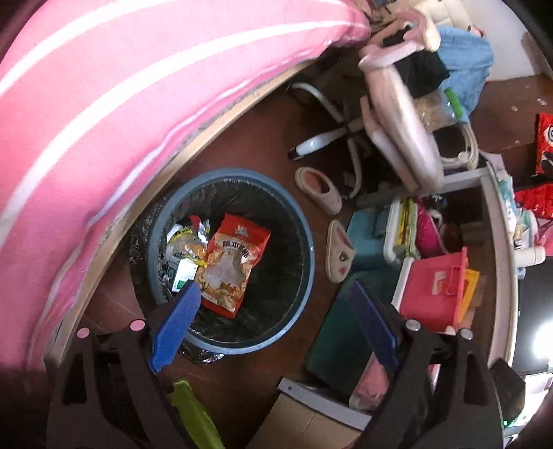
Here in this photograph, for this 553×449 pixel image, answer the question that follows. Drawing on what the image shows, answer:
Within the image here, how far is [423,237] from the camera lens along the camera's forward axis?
27.20 inches

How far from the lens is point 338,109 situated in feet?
2.838

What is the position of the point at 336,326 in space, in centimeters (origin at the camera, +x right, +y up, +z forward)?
(24.0, -39.8, 74.4)

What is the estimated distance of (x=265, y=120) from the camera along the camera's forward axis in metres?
0.739

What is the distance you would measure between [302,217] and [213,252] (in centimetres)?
21.0

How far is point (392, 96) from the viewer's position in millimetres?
402

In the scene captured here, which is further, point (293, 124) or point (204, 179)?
point (293, 124)

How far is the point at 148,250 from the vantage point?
8.35 inches

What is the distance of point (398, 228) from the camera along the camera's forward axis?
29.01 inches

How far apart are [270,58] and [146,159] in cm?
20.8

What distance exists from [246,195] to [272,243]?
0.384 ft

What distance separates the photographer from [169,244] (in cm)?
42.6

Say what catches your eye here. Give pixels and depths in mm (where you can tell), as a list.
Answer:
- pink striped bed (104,103)
- round blue bin (308,241): 369 mm

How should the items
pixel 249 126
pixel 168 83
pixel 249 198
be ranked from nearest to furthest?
pixel 168 83
pixel 249 198
pixel 249 126

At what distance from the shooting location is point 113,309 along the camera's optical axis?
1.311 ft

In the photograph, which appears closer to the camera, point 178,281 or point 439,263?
point 178,281

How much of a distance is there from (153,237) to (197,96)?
159mm

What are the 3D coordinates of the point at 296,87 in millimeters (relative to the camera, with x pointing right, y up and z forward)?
(91, 611, 802)
